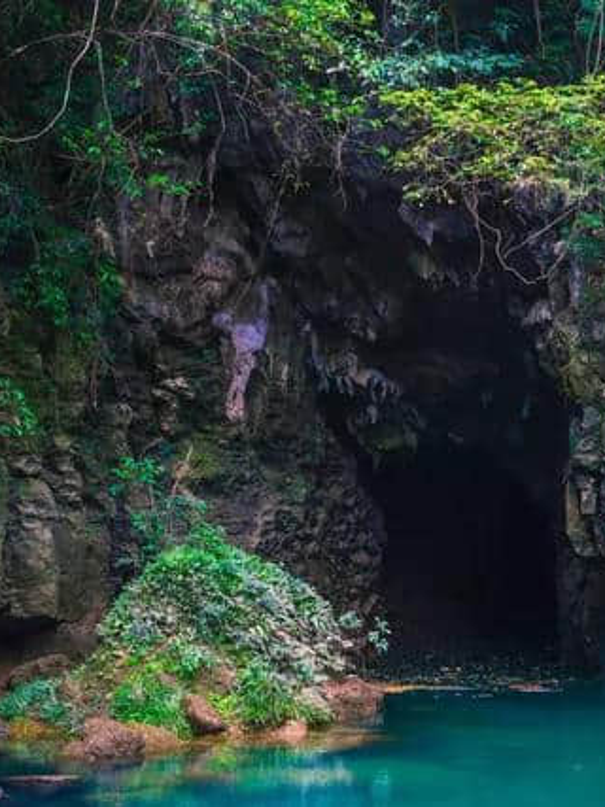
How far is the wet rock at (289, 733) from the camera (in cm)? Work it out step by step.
Endpoints: (269, 732), (308, 732)
Physical size ~ 31.8 cm
Apparent size = 308 - 269 = 39 px
Focal length ~ 1100 px
Distance from the camera = focal length * physical size / apparent size = 1100 * 31.8 / 39 = 896.9 cm
